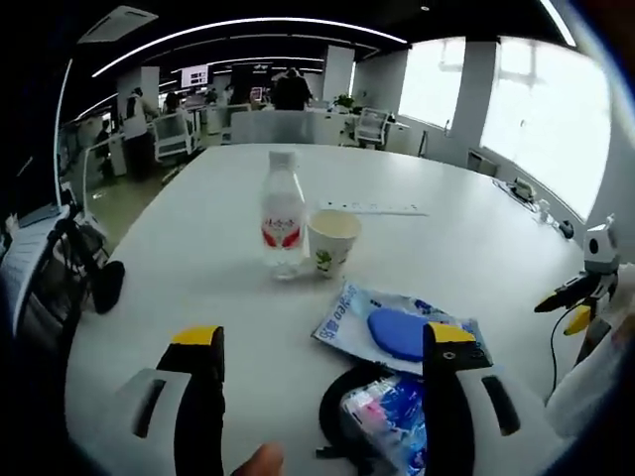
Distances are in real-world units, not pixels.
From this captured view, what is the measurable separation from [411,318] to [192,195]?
0.532m

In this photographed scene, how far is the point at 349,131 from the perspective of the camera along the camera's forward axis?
3.033m

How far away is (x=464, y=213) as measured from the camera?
54.4cm

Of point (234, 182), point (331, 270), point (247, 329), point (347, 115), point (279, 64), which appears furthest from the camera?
point (279, 64)

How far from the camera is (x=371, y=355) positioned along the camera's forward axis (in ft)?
0.604

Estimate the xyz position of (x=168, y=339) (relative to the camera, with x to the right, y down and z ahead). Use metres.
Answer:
(-0.192, 0.128, 0.182)

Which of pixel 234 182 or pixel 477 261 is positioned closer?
pixel 477 261

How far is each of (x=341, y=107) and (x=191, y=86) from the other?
2.497 meters

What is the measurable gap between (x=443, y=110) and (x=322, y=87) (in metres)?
3.458

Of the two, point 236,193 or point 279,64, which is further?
point 279,64

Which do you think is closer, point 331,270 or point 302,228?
point 302,228

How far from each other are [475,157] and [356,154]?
5.863ft

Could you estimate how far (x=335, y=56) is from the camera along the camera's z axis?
13.193 ft

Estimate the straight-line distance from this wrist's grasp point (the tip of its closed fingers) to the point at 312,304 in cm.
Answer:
14.4

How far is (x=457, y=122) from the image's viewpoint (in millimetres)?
2285

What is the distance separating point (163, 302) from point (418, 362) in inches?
13.03

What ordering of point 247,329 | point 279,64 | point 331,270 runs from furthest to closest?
point 279,64, point 331,270, point 247,329

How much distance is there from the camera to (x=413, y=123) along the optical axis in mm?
3324

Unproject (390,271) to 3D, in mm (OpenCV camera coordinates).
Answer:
(109, 58, 326)

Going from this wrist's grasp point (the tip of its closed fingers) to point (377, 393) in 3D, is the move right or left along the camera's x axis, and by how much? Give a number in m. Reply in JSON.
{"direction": "right", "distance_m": 0.053}

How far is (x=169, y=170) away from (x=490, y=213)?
3.754 metres

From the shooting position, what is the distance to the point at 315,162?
27.84 inches

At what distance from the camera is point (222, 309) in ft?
0.774

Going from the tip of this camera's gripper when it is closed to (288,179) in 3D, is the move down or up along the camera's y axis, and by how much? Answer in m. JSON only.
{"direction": "up", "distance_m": 0.108}

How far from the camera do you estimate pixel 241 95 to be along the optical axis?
7.459 feet

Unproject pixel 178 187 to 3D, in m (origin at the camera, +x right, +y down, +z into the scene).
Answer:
(-0.411, -0.135, 0.479)

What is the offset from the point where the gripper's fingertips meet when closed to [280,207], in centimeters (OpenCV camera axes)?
(-4.3, -8.0, 9.4)
